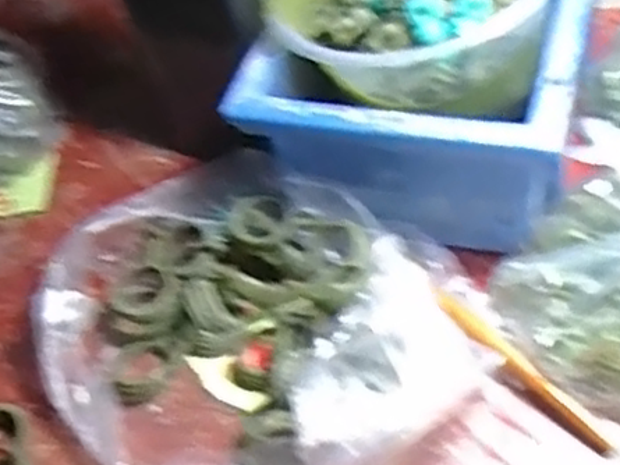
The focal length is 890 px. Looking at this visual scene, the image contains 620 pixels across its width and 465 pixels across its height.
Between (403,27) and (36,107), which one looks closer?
(403,27)

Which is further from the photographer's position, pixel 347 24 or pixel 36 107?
pixel 36 107

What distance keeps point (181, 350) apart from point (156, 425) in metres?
0.028

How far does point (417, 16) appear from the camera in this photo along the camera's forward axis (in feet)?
1.077

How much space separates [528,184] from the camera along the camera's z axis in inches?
13.25

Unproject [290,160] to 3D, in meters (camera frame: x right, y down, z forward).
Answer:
(-0.006, -0.028, 0.349)

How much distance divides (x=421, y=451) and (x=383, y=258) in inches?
2.79

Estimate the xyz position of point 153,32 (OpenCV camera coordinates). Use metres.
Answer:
(-0.066, -0.088, 0.406)

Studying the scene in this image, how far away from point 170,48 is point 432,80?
0.137 metres

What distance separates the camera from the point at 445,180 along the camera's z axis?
336mm

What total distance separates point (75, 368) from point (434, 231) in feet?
0.473

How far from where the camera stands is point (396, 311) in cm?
29.6

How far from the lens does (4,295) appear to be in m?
0.396

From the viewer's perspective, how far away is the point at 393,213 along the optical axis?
36.0 cm

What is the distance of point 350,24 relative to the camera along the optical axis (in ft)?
1.149

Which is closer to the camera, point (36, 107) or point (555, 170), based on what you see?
point (555, 170)

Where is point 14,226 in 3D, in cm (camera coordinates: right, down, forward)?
(-12.6, -0.3, 42.2)

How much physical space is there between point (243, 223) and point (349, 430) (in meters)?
0.109

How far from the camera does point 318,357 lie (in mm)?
297

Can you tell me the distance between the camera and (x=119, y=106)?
0.467 metres

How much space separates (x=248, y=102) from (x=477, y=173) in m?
0.087
